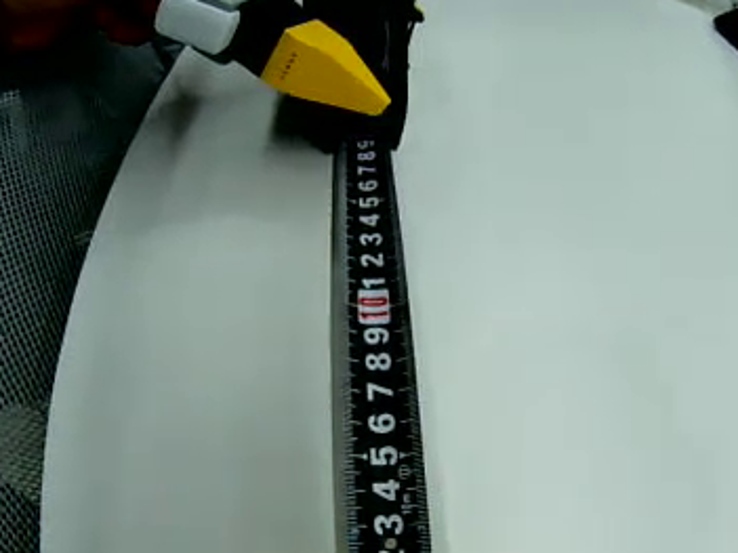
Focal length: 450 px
[request] Camera-to-worktop located at (x=667, y=373) range in meters?
[reply] 0.142 m
[request] Tell me if the blade located at (x=373, y=392) is nearer to the camera than 0.08 m. (Y/N)
[reply] N
[request] I'd like to know the distance between the blade located at (x=373, y=392) and the worktop located at (x=667, y=373). Use meters.
[reply] 0.116 m
